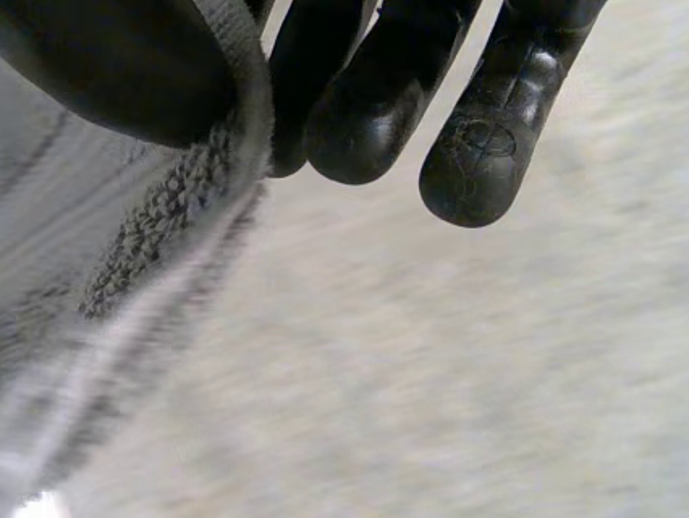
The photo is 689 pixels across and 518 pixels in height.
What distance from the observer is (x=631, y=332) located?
0.595 m

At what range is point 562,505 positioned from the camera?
1.942ft

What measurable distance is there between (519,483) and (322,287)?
0.800 ft

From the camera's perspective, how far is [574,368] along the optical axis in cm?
59.3

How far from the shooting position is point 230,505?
1.914 feet

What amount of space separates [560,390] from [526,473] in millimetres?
79

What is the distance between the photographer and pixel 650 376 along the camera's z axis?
0.595 metres

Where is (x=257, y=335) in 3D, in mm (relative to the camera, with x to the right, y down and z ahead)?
(-80, 70, 585)

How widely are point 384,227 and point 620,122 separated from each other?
0.758 feet

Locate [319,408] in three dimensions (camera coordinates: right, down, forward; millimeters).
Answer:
(-24, 135, 586)

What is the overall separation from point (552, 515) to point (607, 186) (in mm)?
294

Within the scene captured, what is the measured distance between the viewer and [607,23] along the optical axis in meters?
0.596

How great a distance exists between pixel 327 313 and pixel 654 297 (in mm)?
287

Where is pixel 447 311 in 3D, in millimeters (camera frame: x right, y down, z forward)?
(90, 47, 590)

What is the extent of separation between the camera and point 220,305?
1.921ft

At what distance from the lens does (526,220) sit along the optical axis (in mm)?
593

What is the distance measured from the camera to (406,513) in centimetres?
58.8

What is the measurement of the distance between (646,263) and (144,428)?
0.476 m
